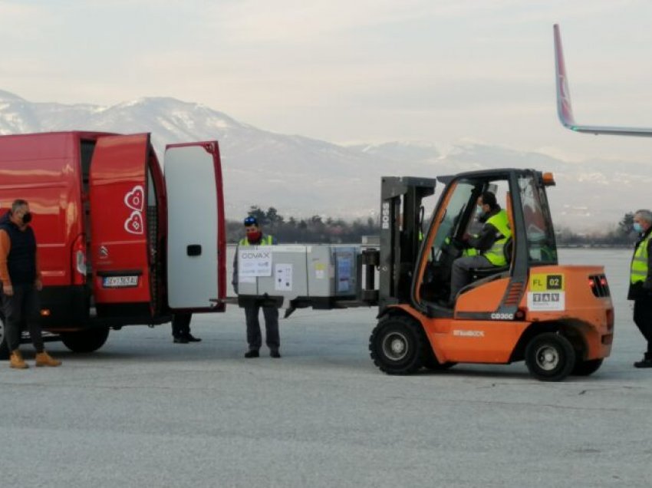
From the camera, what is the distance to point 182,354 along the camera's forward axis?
15.2m

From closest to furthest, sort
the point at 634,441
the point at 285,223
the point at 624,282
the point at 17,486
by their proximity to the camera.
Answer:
1. the point at 17,486
2. the point at 634,441
3. the point at 624,282
4. the point at 285,223

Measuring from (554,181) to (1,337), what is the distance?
20.7 feet

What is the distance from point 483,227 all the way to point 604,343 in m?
1.60

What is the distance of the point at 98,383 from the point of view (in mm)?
12141

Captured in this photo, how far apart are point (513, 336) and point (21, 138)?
5954 millimetres

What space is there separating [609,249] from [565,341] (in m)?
64.0

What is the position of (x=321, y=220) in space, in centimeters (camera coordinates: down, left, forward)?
(-99, 21, 5459)

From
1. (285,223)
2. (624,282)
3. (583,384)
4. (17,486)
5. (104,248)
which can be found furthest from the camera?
(285,223)

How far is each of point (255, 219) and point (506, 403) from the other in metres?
5.09

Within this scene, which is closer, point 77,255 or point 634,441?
point 634,441

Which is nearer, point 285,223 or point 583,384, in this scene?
point 583,384

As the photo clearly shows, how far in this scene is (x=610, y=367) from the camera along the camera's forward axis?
1365 centimetres

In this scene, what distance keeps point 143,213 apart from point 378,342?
3.10 metres

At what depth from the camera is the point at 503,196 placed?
12586 millimetres

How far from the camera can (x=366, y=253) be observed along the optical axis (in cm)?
1334

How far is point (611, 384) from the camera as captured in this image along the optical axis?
12023mm

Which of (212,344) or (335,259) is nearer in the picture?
(335,259)

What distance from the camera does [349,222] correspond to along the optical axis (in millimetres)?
60031

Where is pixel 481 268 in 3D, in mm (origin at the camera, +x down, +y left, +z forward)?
(241, -1504, 12492)

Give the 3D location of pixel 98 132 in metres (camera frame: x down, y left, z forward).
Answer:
(-1.30, 2.66, 15.08)

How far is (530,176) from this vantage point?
1252cm

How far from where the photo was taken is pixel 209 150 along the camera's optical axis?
1475 centimetres
